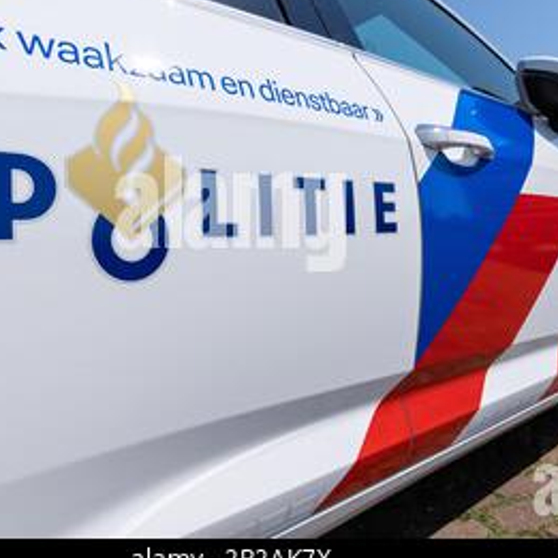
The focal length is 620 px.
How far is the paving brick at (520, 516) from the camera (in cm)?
156.9
